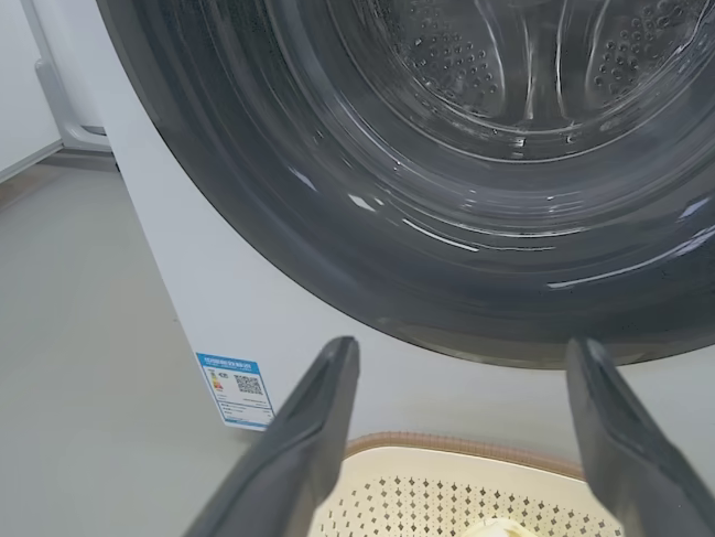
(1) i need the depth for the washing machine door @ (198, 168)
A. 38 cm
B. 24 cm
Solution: A
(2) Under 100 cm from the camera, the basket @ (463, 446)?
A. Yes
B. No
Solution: A
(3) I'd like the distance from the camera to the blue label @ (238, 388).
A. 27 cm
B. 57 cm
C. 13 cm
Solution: B
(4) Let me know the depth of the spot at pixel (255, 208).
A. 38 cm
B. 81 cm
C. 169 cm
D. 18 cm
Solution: A
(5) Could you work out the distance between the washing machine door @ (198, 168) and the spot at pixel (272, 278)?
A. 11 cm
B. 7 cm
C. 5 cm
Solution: A
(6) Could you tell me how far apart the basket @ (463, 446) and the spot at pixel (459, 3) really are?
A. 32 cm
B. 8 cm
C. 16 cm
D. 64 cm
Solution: A
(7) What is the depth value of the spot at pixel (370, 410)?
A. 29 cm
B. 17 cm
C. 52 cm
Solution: C
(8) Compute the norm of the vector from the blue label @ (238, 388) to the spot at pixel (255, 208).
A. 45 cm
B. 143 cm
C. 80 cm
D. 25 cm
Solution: D
